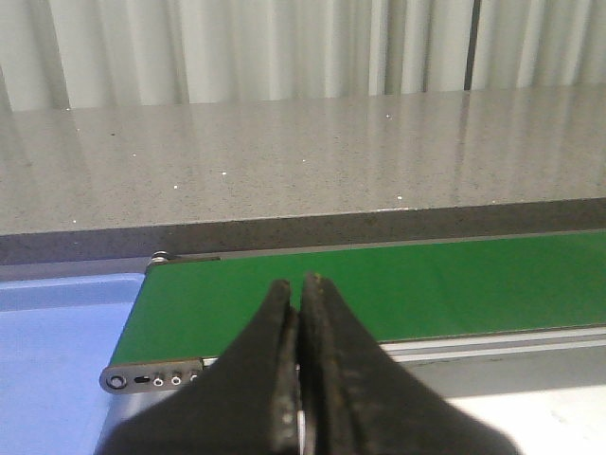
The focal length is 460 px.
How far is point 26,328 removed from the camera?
521 millimetres

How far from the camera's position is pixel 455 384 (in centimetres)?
43.3

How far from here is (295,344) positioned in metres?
0.099

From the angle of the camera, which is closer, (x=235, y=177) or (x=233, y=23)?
(x=235, y=177)

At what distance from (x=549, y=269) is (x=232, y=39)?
89.2 centimetres

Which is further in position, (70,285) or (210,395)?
(70,285)

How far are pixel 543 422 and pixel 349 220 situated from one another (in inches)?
10.72

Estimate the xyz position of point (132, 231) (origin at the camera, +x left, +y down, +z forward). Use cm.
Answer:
(19.9, 2.9, 54.1)

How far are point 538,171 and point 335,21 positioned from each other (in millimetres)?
616

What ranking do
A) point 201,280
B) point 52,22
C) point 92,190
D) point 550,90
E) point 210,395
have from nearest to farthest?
point 210,395 < point 201,280 < point 92,190 < point 52,22 < point 550,90

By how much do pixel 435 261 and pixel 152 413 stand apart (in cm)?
45.9

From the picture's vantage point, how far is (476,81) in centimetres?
116.3

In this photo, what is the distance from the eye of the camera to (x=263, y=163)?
724 mm

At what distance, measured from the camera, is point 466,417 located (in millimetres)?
62

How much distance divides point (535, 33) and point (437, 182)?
0.713 metres

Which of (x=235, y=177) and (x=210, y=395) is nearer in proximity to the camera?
(x=210, y=395)

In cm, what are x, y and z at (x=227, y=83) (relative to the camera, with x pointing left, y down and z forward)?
(18.6, -30.0, 113.9)

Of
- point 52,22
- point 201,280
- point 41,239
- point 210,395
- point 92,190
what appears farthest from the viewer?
point 52,22

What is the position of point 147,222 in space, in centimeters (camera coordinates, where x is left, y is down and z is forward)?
(18.4, 1.9, 54.7)

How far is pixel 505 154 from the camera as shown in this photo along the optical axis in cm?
71.9

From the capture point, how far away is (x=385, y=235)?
56.5 centimetres

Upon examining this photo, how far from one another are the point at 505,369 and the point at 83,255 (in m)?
0.472

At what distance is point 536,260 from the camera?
1.597 feet
